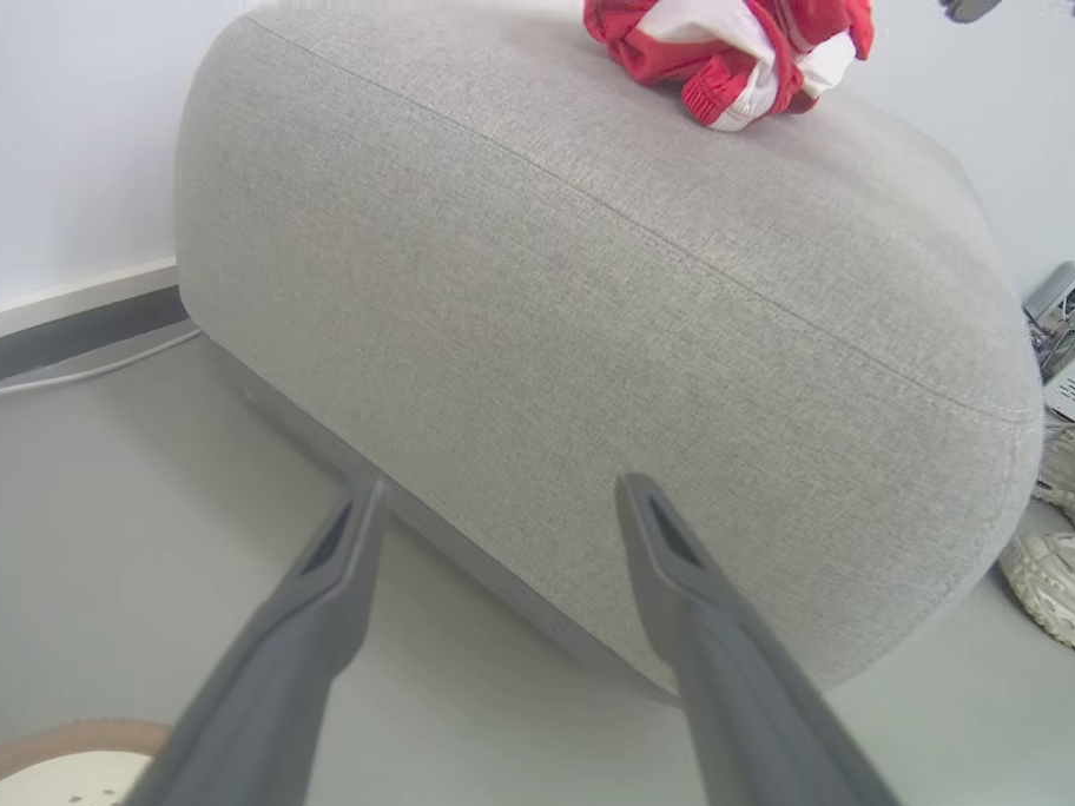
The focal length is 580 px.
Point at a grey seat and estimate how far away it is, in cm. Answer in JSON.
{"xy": [540, 290], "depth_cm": 27.5}
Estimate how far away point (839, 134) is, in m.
0.395
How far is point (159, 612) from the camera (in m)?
0.385
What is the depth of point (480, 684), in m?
0.420
